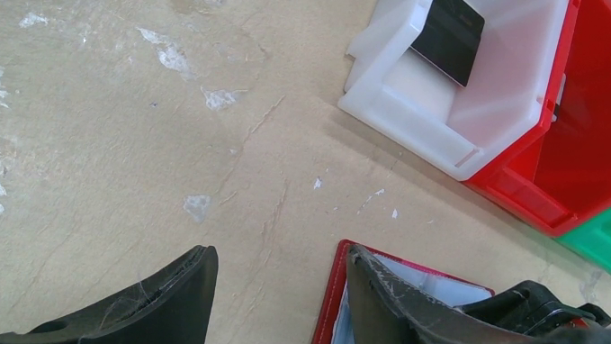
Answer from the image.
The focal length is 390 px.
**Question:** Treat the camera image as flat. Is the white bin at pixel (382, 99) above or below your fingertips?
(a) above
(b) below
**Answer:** a

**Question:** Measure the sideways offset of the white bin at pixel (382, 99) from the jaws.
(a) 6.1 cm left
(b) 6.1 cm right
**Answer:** b

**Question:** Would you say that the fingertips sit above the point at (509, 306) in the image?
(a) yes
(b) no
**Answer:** a

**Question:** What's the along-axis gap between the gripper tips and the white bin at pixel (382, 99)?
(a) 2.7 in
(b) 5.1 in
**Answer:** b

